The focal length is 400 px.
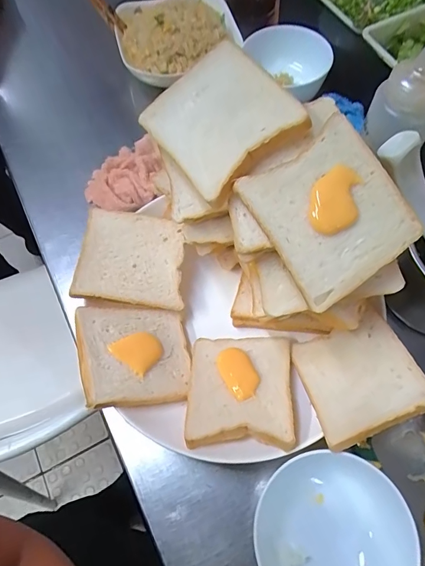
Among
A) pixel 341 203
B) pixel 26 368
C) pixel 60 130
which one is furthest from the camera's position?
pixel 26 368

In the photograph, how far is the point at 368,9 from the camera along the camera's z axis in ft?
1.527

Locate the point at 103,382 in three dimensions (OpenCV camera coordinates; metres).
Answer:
(-0.084, 0.076, 0.303)

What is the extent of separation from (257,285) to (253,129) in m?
0.108

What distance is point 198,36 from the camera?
467 mm

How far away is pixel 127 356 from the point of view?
32.4 cm

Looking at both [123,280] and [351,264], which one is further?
[123,280]

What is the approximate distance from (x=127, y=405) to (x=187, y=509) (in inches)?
3.89

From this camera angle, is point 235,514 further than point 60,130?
No

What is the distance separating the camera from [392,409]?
0.900 ft

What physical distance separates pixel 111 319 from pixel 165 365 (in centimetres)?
6.1

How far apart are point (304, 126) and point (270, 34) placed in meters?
0.321

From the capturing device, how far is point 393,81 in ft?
0.952

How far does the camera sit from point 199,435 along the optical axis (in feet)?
0.956

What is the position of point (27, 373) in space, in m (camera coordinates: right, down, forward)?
(-0.403, 0.197, 0.863)

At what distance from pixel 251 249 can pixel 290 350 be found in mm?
119

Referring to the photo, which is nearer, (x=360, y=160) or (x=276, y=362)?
(x=360, y=160)

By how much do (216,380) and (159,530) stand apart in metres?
0.125

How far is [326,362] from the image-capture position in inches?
12.68

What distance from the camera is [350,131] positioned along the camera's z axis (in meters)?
0.245

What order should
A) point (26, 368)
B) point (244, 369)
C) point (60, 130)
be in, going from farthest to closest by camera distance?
1. point (26, 368)
2. point (60, 130)
3. point (244, 369)

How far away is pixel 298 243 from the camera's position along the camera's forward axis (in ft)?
0.814

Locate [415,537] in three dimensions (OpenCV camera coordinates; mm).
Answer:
(135, 170, 261)
